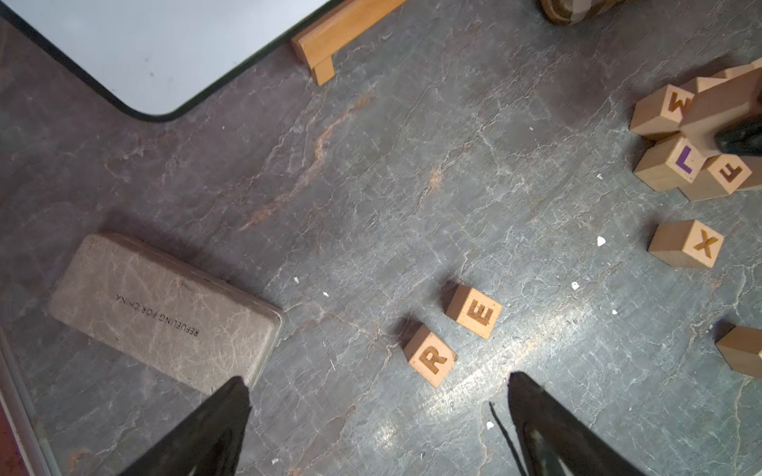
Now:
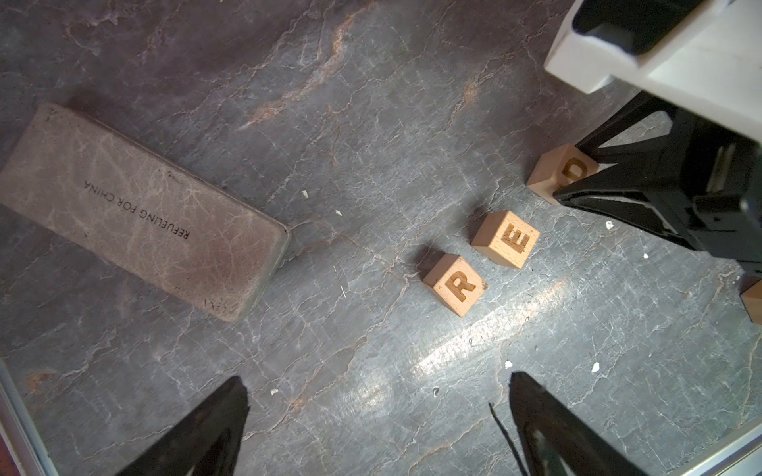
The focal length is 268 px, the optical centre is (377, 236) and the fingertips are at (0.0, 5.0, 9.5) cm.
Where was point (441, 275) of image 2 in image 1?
[415, 350]
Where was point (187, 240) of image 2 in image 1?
[197, 337]
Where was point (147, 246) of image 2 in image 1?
[165, 344]
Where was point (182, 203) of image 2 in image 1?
[193, 306]
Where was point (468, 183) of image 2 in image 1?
[439, 258]
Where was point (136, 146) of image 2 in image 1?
[156, 260]
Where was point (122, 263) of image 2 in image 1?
[145, 360]
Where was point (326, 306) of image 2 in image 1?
[317, 379]
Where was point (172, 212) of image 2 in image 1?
[184, 314]
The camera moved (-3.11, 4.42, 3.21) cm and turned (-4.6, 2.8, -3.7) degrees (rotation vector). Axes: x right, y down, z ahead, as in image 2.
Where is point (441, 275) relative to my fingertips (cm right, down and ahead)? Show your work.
Same point in image 1: (415, 350)
Lens distortion: small, but non-square pixels can throw off triangulation
Depth ≈ 19.5 cm
Right of the camera = (x - centre x) · depth / focal length = (441 - 377) · 19.5 / 268 = 4.7 cm
Down from the camera = (y - centre y) · depth / focal length = (275 - 236) · 19.5 / 268 = 2.8 cm
From the fingertips = (right, down, depth) - fingertips = (4.7, 2.8, 19.5) - (0.0, 5.0, 9.5) = (4.7, -2.2, 10.0) cm
Would closing now pinch that exact spot? no
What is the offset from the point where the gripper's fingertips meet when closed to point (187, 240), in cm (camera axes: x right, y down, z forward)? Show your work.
Same point in image 1: (197, 337)
Lens distortion: small, but non-square pixels can throw off triangulation
Depth ≈ 16.9 cm
Right of the camera = (x - centre x) · depth / focal length = (187 - 377) · 16.9 / 268 = -12.0 cm
Down from the camera = (y - centre y) · depth / focal length = (240 - 236) · 16.9 / 268 = 0.3 cm
From the fingertips = (right, down, depth) - fingertips = (-12.0, 0.3, 16.9) - (0.0, 5.0, 9.5) = (-12.0, -4.7, 7.4) cm
Would closing now pinch that exact spot? no
